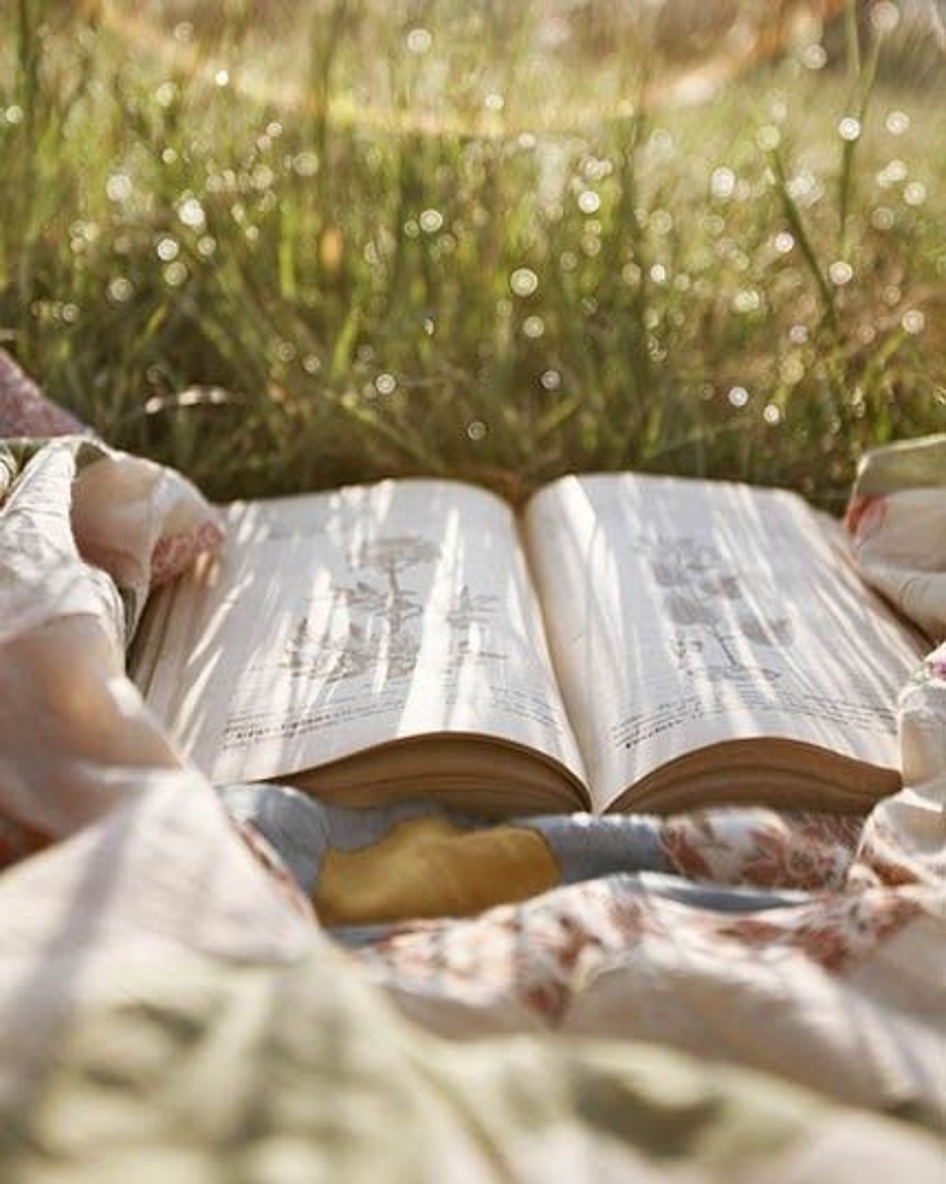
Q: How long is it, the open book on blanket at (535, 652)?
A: 28 cm
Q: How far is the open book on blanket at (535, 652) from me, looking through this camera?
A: 109 cm
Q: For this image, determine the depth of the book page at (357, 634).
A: 110 cm
